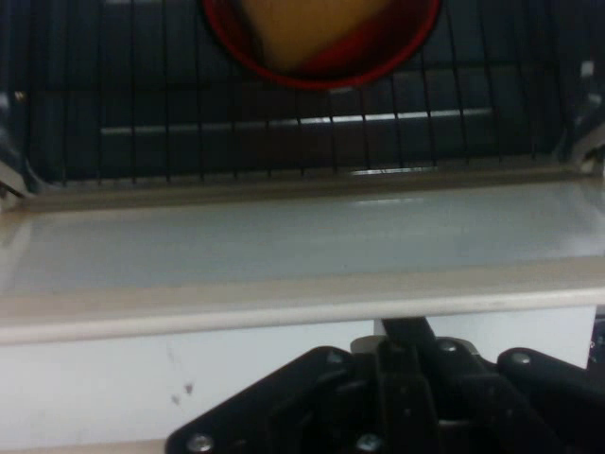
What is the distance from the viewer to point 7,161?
367mm

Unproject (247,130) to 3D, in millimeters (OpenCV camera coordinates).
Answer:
(-43, -74, 439)

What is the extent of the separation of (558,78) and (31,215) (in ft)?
1.284

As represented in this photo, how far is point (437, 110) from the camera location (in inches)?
17.51

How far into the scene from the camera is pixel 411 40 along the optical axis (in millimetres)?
434

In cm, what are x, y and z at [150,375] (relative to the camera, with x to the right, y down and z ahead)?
(-10.8, 10.6, 41.0)

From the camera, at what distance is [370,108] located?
443 mm

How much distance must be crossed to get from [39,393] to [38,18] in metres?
0.273

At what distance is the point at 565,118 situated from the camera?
0.412 metres

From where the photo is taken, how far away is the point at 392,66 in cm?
43.9

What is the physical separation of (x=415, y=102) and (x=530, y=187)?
109mm

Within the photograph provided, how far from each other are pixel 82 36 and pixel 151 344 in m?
0.240

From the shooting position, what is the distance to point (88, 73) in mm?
437

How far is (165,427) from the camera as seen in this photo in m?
0.402

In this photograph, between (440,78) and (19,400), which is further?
(440,78)

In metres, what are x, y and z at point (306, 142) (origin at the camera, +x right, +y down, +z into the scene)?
(0.003, -0.065, 0.438)

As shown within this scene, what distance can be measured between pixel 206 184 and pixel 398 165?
146mm

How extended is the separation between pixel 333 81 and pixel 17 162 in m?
0.228

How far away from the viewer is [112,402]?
405mm
